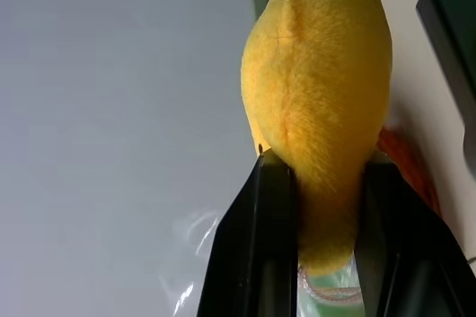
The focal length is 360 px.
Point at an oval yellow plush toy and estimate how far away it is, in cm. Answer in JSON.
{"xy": [316, 63], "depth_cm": 7.5}
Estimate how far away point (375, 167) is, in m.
0.08
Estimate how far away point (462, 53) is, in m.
0.13
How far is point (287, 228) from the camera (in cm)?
6.2
